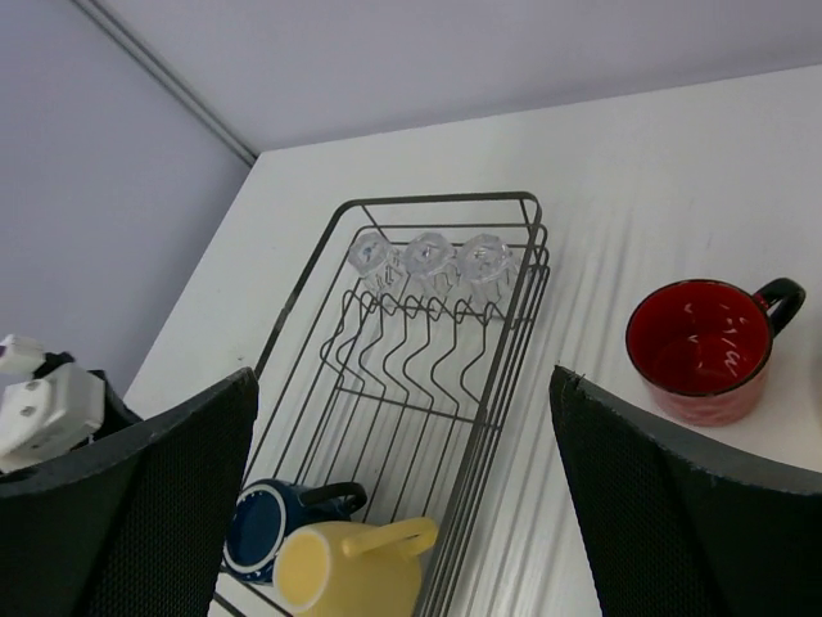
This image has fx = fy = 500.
Trimming the image from the top edge downward, which of the red mug at [700, 334] or the blue mug at [272, 508] stays visible longer? the blue mug
For someone standing opposite the camera and facing it, is the red mug at [700, 334] to their right or left of the blue mug at [272, 508]? left
Numbering the items starting from the image's right edge, which gets number 1, the red mug at [700, 334] or the cream mug at [338, 568]? the red mug
